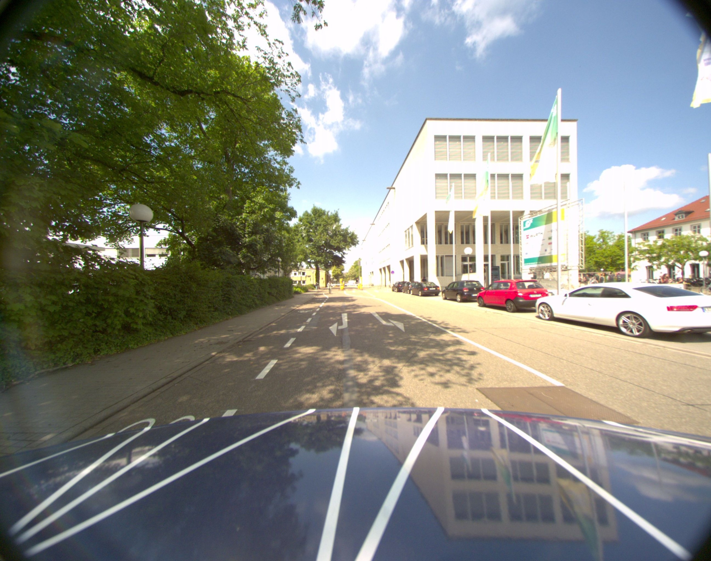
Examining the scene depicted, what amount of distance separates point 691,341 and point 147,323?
45.8ft

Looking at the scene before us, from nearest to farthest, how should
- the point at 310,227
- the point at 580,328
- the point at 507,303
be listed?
the point at 580,328 < the point at 507,303 < the point at 310,227

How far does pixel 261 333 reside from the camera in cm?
872

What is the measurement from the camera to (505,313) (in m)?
11.9

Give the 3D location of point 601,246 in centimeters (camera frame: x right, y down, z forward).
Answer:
(7287, -1105, 7453)

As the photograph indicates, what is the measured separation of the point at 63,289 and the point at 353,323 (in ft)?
24.6

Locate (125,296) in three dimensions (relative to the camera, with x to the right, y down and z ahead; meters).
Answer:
(-5.40, 0.30, 5.82)

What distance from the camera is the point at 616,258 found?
71710mm

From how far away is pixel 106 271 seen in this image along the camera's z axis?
601 centimetres

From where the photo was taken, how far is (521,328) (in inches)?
336

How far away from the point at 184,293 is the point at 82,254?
9.30ft

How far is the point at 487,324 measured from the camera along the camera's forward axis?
933 cm

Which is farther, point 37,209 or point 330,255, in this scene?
point 330,255

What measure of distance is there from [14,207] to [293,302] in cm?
1649

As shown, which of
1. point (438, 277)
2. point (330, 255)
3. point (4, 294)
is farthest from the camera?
point (330, 255)

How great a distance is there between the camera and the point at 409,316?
37.1ft

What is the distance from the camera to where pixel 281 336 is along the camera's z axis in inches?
315

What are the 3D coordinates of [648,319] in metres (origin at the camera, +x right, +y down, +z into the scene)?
(7.08, 0.88, 6.07)

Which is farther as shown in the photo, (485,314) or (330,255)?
(330,255)

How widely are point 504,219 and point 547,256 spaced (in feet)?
68.8

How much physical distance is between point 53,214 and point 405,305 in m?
14.6

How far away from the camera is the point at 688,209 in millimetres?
47298
